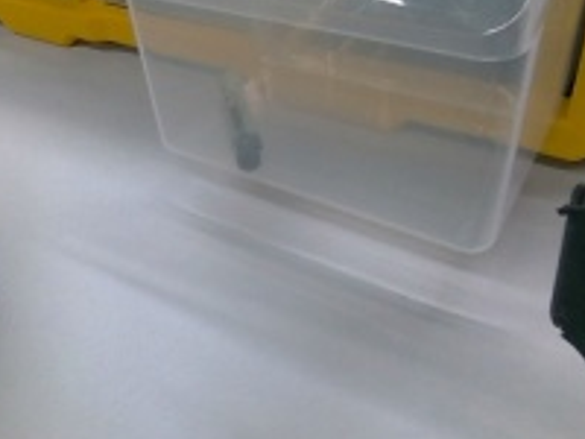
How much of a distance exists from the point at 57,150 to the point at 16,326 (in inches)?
3.74

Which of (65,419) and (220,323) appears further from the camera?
(220,323)

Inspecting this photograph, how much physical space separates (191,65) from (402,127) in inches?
2.53

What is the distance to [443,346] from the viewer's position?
0.19 meters

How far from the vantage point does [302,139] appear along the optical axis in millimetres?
179

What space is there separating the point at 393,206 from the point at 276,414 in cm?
6.4

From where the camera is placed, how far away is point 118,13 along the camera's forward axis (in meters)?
0.31

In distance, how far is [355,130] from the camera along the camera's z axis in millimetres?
168

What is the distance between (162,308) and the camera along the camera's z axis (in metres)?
0.20

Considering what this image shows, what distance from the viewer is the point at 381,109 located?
6.33 inches

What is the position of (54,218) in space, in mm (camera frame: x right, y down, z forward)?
(-90, 0, 232)

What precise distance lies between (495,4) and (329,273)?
105mm

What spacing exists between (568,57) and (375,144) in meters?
0.07

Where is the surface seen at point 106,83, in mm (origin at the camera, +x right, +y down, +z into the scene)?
(-93, -68, 305)

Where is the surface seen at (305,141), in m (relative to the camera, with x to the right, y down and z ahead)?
(0.003, -0.022, 0.179)

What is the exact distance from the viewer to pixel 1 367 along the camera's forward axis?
18.5 cm

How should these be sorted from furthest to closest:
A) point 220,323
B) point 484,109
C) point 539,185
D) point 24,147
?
point 24,147, point 539,185, point 220,323, point 484,109

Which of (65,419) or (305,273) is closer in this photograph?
(65,419)

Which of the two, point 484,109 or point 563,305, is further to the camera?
point 484,109

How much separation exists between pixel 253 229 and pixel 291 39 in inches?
3.30

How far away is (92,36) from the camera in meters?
0.32

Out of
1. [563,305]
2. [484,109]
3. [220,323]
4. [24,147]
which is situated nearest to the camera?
[563,305]

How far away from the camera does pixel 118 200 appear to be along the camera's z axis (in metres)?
0.24
